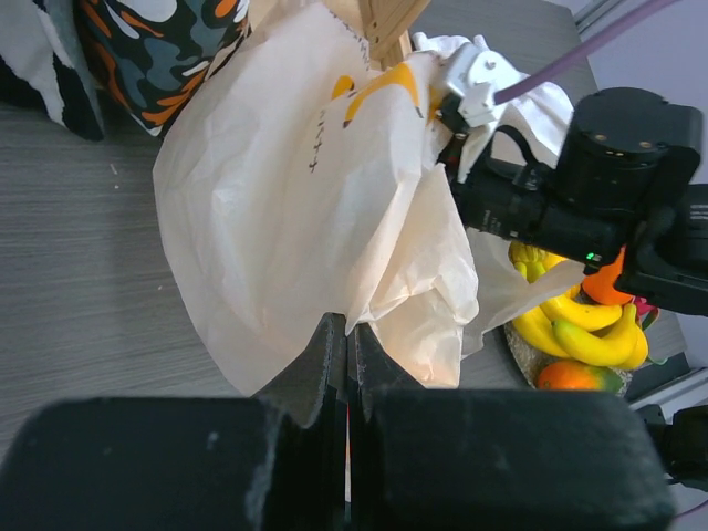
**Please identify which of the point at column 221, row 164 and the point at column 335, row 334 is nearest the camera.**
the point at column 335, row 334

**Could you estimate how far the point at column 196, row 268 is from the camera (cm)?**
18.9 cm

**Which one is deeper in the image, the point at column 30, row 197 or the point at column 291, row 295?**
the point at column 30, row 197

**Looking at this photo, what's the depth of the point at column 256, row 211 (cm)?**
18.5 cm

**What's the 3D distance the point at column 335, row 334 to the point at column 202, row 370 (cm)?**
30.7 cm

